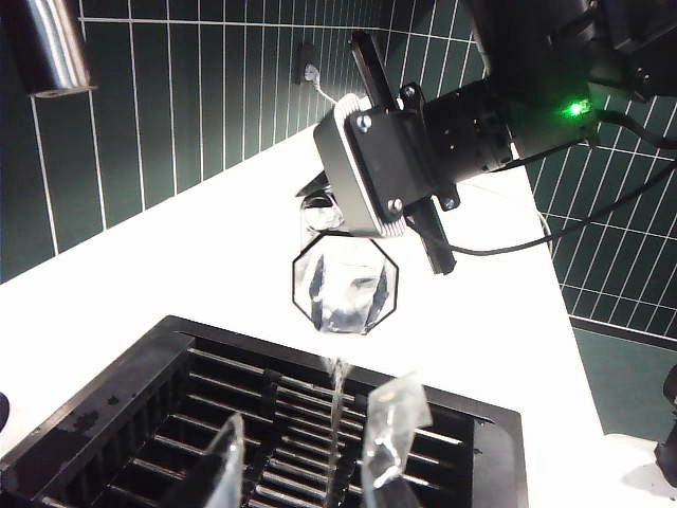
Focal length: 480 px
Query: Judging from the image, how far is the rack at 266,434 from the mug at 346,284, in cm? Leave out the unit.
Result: 24.3
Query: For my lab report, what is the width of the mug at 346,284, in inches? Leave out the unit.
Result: 2.9
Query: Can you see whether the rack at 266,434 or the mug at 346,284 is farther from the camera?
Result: rack
